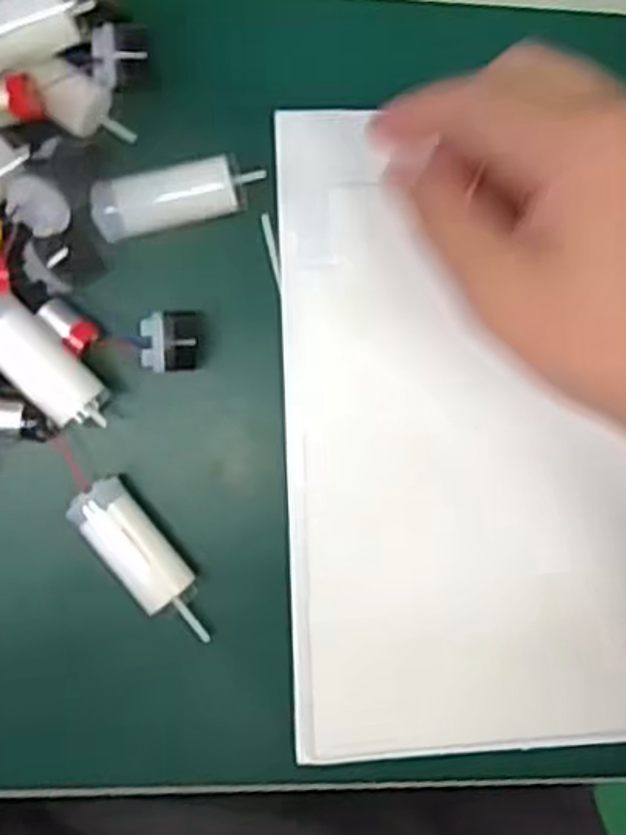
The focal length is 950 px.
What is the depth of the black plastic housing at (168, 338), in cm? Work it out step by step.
Edges: (137, 342), (208, 342)
Actual size ≈ 2.5 cm
Apparent size = 208 - 137 = 71 px
Depth = focal length × actual size / apparent size = 950 × 2.5 / 71 = 33.5 cm
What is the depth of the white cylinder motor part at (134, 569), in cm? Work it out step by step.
Edges: (87, 488), (210, 641)
Actual size ≈ 7.0 cm
Apparent size = √((210 - 87)² + (641 - 488)²) = 196 px
Depth = focal length × actual size / apparent size = 950 × 7.0 / 196 = 33.9 cm
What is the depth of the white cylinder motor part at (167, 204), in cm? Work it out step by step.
Edges: (90, 216), (266, 174)
Actual size ≈ 6.4 cm
Apparent size = √((266 - 90)² + (216 - 174)²) = 181 px
Depth = focal length × actual size / apparent size = 950 × 6.4 / 181 = 33.6 cm
